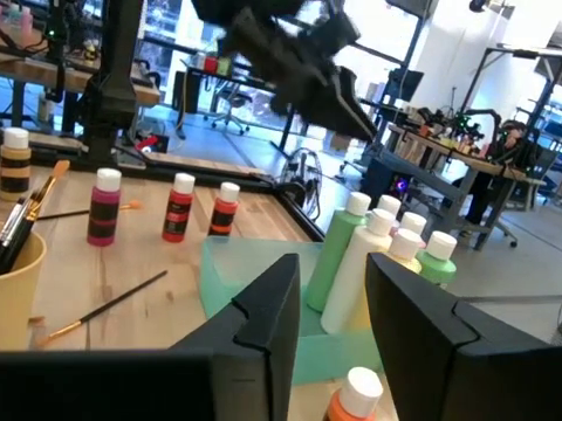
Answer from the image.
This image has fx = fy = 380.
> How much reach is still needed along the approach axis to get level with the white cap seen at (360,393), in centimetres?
about 10.1cm
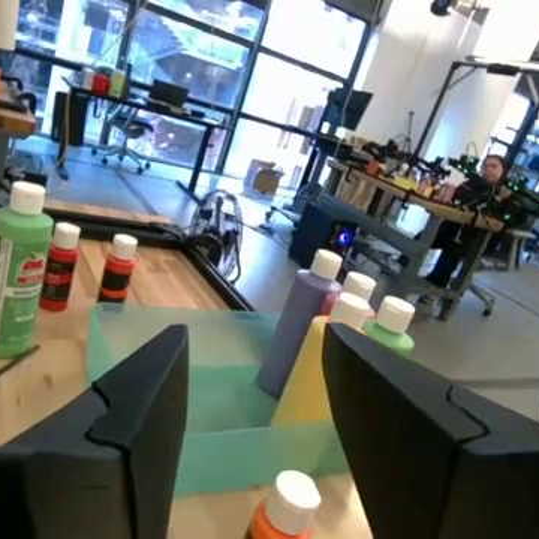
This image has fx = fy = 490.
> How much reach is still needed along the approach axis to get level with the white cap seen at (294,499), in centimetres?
about 10.4cm
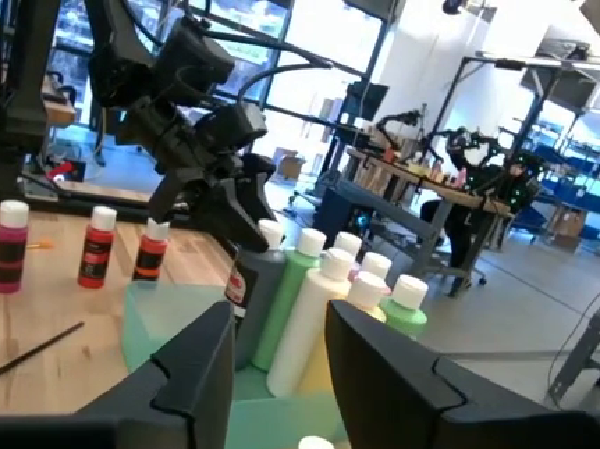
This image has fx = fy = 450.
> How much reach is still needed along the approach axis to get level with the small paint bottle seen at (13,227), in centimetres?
about 35.0cm
